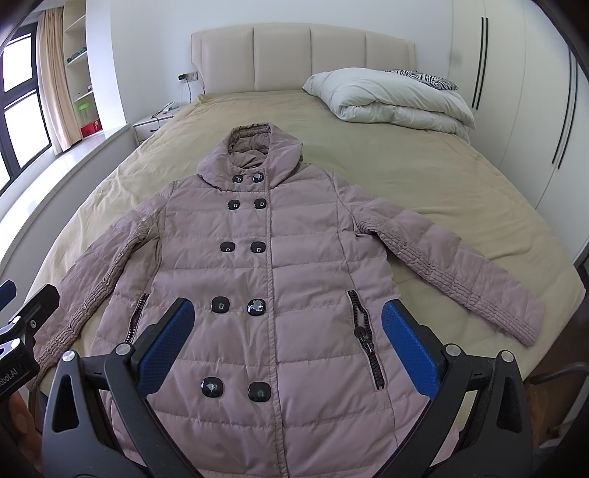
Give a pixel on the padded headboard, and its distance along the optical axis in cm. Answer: (302,54), 137.3 centimetres
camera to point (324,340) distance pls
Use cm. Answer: 27.0
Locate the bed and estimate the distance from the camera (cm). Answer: (423,176), 60.7 centimetres
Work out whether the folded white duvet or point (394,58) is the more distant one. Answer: point (394,58)
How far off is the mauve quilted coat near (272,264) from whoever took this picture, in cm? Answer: 36.9
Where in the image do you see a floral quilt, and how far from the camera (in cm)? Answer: Not found.
